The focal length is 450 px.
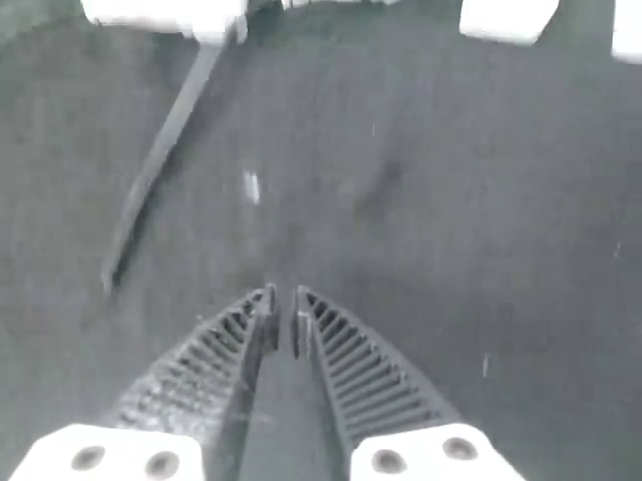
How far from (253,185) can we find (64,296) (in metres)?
0.073

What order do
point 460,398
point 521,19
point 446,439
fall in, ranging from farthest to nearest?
point 521,19 → point 460,398 → point 446,439

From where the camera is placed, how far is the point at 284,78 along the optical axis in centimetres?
16.2

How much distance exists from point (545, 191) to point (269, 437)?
117 millimetres

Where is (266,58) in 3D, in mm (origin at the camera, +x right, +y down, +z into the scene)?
(-18, -63, 164)

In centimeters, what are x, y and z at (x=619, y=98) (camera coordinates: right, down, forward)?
(10.2, -4.6, 15.3)

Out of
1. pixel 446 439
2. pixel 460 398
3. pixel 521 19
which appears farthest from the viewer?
pixel 521 19

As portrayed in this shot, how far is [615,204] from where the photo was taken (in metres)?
0.147

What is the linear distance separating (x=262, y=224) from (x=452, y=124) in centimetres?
7.3

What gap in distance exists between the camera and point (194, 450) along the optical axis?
2.84 inches

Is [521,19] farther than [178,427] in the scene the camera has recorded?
Yes

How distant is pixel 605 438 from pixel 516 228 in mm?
67

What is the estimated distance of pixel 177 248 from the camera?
15.3cm

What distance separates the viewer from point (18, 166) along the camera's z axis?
0.535 ft

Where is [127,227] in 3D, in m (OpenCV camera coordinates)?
(-0.064, -0.002, 0.155)

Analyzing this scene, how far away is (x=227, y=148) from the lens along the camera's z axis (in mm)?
158

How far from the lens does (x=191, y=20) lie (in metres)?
0.170

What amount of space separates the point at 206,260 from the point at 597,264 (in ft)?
0.410

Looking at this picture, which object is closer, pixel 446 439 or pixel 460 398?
pixel 446 439

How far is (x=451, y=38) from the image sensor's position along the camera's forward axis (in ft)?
0.527

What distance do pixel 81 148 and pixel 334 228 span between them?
0.094m

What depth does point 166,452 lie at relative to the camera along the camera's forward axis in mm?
72

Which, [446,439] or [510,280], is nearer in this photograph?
[446,439]
